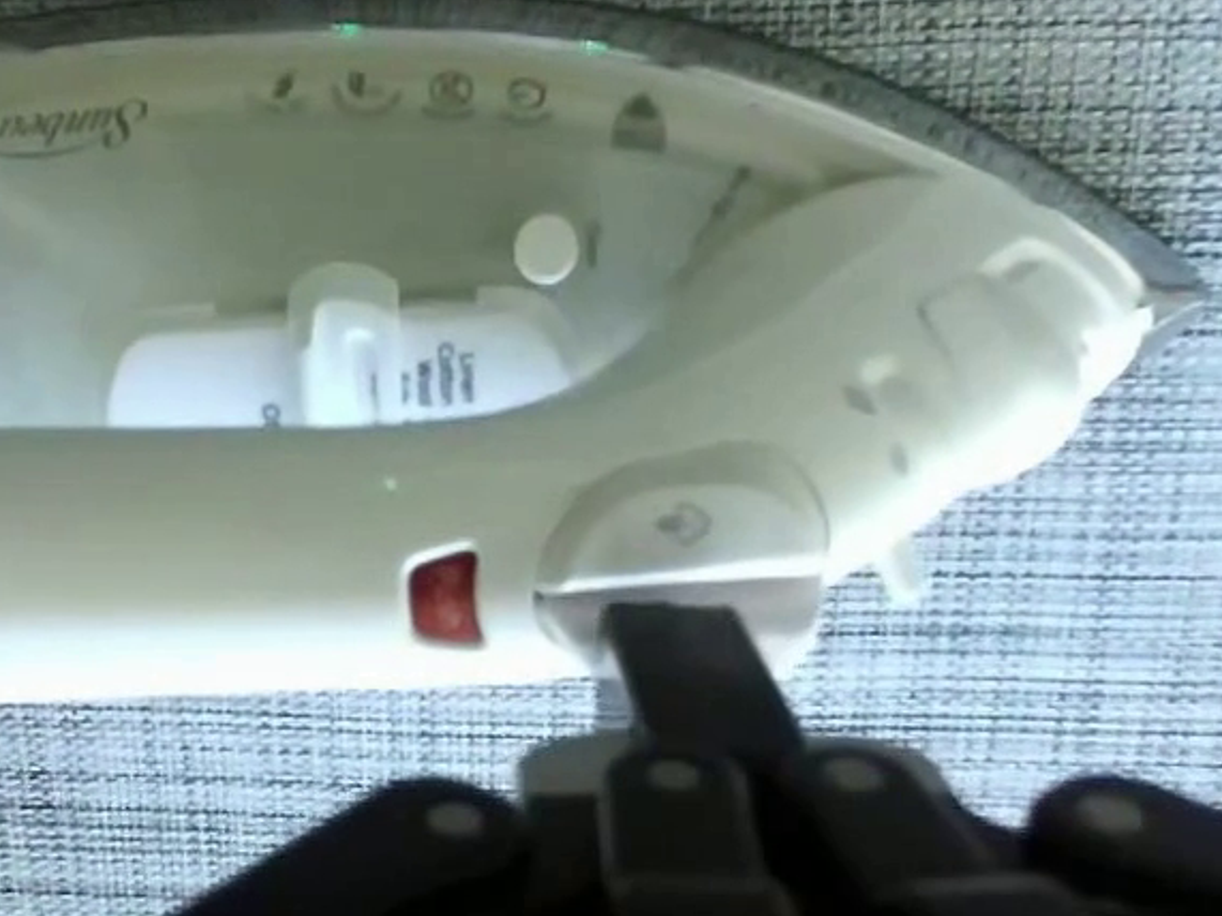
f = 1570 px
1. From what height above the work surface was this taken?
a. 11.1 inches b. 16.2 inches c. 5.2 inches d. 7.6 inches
a.
